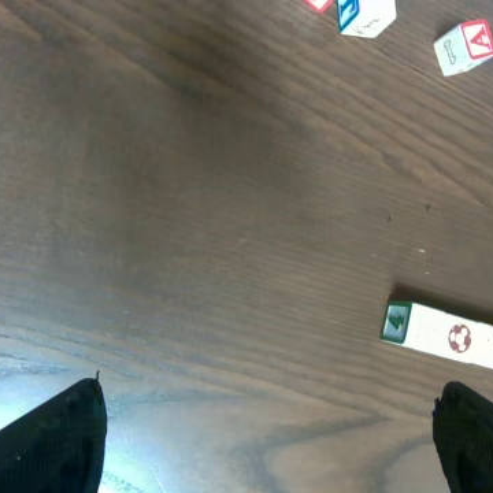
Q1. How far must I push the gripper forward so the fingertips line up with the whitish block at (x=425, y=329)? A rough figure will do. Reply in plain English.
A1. About 7 in, forward only.

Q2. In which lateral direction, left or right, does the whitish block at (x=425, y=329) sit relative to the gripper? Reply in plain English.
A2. Hmm, right.

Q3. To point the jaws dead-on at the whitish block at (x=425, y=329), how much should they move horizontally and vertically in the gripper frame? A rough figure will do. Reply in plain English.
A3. You'd move 4 in to the right and 4 in down.

